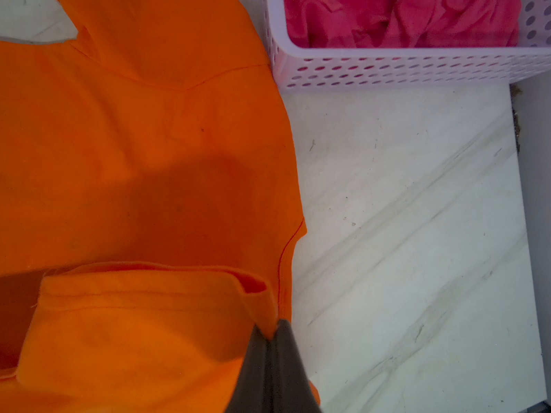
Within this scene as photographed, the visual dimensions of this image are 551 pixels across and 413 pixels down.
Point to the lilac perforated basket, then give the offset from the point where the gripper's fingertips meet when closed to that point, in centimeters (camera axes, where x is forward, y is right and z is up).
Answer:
(390, 68), offset (10.5, 10.1, 16.1)

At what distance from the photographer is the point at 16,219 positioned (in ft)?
0.602

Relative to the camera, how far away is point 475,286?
292 mm

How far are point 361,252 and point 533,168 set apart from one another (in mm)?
269

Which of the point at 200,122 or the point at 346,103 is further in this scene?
the point at 346,103

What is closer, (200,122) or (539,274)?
(200,122)

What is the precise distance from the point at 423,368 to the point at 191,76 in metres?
0.384

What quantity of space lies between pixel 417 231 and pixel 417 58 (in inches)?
6.70

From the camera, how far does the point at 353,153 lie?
9.97 inches

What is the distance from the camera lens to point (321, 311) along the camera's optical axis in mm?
248

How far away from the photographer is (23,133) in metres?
0.183

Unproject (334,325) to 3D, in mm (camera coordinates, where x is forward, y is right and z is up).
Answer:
(251, 63, -118)

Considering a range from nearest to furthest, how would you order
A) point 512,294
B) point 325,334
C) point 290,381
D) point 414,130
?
point 290,381, point 325,334, point 414,130, point 512,294

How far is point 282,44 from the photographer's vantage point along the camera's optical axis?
5.83 inches

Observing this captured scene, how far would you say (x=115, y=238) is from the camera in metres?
0.200

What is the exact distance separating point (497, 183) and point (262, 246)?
1.005 ft

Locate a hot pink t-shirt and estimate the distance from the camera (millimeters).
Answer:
(390, 21), 214 millimeters

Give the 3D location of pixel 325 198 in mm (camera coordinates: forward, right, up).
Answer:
(247, 53, 8)

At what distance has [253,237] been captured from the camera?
22.4 centimetres
